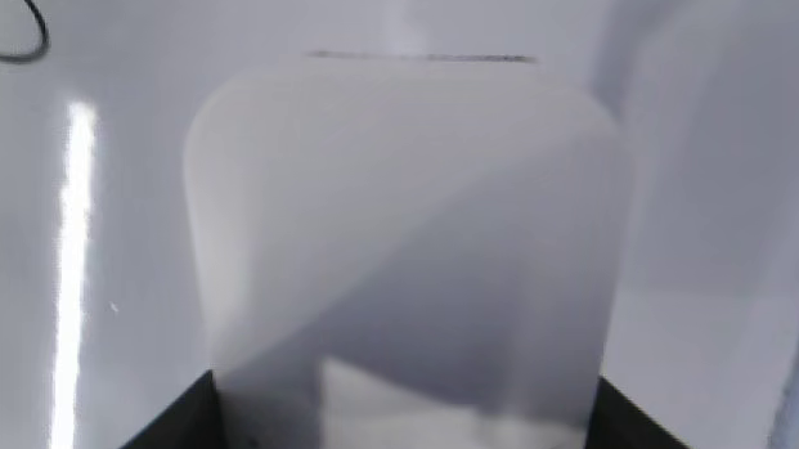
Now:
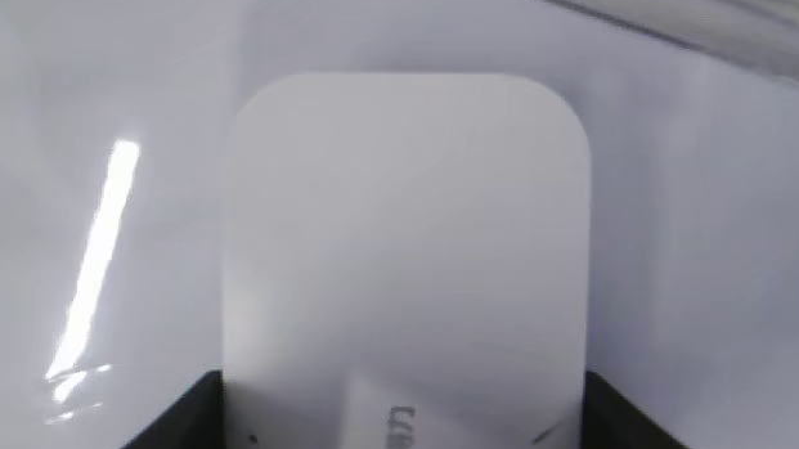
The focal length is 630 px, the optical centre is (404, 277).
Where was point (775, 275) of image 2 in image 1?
out of view
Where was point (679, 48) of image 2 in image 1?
out of view
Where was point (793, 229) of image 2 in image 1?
out of view
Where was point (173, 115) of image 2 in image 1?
out of view
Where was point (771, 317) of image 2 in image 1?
out of view
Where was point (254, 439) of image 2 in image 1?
moved
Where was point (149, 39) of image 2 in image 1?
out of view
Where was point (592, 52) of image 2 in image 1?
out of view
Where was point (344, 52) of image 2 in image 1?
out of view
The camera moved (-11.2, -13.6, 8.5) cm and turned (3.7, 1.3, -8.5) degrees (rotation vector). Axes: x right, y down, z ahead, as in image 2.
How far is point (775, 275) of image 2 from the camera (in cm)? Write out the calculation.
Match in image 1: out of view, so can't triangulate
Depth ≈ 13.0 cm
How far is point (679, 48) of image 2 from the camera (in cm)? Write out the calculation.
Match in image 1: out of view, so can't triangulate
Depth ≈ 12.5 cm
